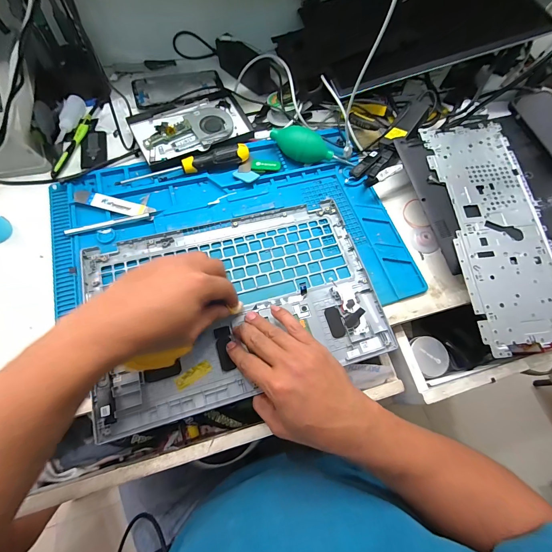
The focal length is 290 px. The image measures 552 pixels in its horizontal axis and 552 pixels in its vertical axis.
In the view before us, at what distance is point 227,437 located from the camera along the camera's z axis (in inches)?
13.65

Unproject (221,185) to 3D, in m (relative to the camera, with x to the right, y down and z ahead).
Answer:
(-0.085, -0.140, 0.452)

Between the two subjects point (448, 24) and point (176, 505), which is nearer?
point (176, 505)

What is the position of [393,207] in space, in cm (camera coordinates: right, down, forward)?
(19.3, -11.2, 47.9)

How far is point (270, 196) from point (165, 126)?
209 mm

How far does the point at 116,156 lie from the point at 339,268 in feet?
1.284

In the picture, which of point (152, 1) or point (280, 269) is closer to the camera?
point (280, 269)

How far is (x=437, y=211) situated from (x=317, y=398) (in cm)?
32.1

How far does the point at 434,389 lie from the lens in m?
0.386

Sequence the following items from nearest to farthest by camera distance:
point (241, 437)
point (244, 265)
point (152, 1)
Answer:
1. point (241, 437)
2. point (244, 265)
3. point (152, 1)

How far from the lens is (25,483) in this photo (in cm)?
23.6

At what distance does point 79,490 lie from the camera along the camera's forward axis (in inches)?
12.26

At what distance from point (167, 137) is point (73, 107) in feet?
0.542

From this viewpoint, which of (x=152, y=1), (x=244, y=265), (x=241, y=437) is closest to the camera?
(x=241, y=437)

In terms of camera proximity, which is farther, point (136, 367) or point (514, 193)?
point (514, 193)

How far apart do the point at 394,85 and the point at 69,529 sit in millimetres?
1424

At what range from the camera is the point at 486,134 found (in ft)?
1.543

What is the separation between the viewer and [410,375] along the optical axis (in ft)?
1.298

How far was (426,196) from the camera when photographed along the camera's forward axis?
1.417 feet

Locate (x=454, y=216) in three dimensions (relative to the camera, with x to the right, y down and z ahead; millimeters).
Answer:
(256, -86, 417)

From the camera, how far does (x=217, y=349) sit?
35.6 cm

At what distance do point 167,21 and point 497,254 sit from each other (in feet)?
2.187

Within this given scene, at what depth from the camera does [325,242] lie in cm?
43.1
